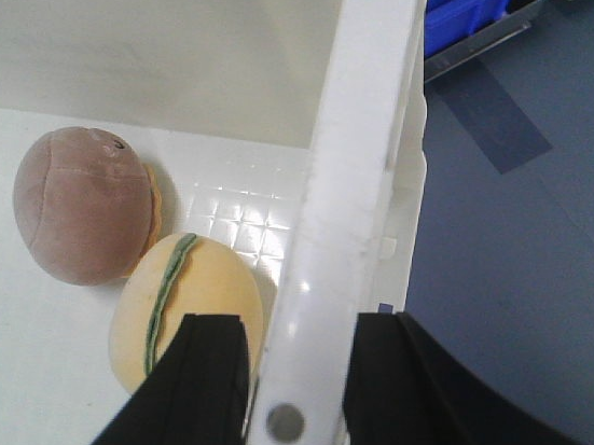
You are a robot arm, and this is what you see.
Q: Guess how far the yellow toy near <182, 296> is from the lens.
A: Approx. 0.269 meters.
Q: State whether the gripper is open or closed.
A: The gripper's dark fingers are open, with a gap between them.
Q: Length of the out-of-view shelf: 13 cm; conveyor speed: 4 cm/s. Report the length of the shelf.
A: 13 cm
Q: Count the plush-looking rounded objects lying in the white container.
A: Two
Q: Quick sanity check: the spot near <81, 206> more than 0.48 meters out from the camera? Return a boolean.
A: False
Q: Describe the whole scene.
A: A gripper with two dark fingers is held over the edge of a white container. Inside the container are a brownish-pink rounded object and a yellow rounded one with a green stripe. Outside the container is a dark blue-grey surface, with a bright blue object at the top right.
